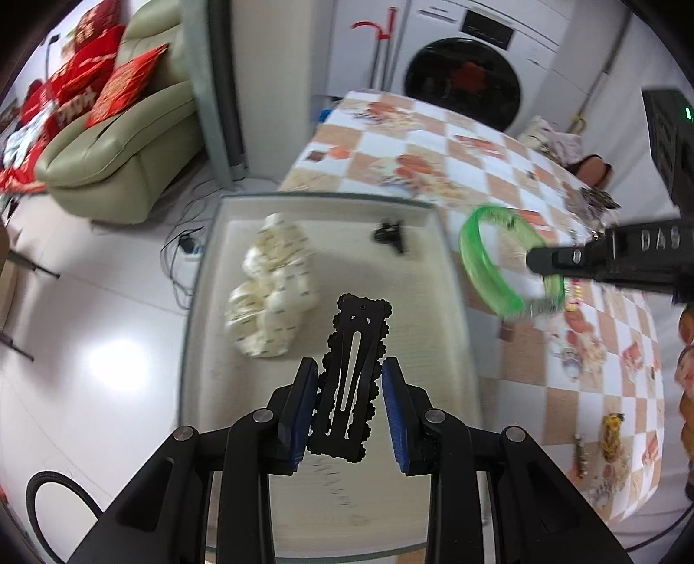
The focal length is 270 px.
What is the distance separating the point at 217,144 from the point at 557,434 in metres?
1.16

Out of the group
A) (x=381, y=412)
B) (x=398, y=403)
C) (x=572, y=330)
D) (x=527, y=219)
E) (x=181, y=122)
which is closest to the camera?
(x=398, y=403)

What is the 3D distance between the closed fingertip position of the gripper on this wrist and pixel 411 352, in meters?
0.09

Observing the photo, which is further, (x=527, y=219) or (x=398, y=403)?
(x=527, y=219)

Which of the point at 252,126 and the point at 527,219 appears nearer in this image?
the point at 527,219

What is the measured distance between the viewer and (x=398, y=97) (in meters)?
0.43

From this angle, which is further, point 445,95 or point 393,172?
point 445,95

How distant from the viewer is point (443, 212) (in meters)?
0.29

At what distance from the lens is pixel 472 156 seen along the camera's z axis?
0.36 meters

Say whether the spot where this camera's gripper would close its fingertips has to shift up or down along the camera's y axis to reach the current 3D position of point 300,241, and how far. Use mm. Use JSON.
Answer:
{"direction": "up", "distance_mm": 77}

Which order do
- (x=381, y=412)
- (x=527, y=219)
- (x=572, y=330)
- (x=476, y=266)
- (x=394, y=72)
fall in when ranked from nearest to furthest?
(x=476, y=266), (x=381, y=412), (x=572, y=330), (x=527, y=219), (x=394, y=72)

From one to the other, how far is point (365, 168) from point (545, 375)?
318mm

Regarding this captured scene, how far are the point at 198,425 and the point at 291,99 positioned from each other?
3.073ft

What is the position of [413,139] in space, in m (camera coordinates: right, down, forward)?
(0.098, -0.246, 0.358)

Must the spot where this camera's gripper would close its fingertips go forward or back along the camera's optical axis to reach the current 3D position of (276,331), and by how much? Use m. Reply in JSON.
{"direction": "forward", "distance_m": 0.048}

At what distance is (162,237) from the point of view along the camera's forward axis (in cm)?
86.1

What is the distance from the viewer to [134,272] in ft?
2.56

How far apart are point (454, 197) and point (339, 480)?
1.083ft

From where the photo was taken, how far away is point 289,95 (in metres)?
0.69

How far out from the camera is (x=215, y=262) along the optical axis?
21.3 cm

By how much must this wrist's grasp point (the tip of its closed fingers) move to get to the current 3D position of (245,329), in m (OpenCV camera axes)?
(-0.078, -0.010, 0.057)

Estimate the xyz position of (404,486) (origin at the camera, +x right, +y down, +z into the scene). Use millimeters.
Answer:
(40, 141, 160)

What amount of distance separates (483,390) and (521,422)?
0.186ft

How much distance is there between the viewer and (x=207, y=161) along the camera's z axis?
3.474 ft

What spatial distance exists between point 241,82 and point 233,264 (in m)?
0.86

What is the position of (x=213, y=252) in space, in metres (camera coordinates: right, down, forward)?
(-0.117, -0.038, 0.206)

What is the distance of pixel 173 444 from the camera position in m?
0.06
